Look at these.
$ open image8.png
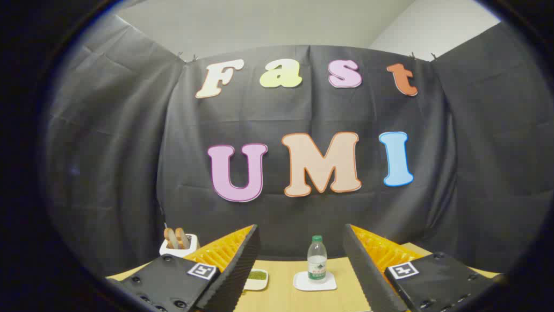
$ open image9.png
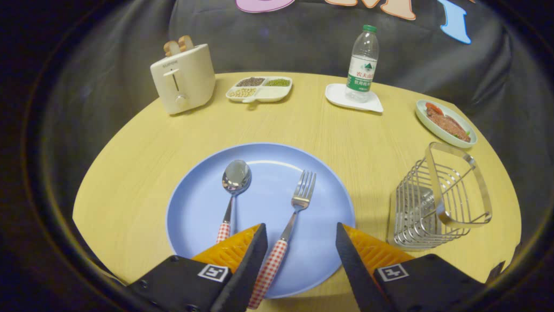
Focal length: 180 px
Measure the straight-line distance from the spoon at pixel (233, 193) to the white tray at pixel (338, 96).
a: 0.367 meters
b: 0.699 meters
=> a
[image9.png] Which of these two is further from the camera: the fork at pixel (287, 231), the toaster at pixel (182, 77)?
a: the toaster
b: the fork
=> a
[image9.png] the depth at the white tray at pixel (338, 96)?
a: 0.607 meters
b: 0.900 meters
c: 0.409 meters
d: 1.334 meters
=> c
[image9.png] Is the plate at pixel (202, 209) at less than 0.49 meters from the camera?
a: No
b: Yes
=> b
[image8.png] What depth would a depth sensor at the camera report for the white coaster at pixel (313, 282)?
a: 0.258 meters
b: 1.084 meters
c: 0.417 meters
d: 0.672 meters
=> c
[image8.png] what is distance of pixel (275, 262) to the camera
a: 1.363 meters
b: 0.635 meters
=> b
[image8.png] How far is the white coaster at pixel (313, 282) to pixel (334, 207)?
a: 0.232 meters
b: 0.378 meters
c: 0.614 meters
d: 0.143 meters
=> b
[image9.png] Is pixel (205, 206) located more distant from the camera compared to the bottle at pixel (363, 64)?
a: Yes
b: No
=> b
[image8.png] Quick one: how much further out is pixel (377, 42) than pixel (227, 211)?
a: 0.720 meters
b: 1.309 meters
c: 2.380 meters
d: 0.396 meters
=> a
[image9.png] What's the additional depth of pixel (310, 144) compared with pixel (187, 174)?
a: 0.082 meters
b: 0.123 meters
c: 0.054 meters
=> a
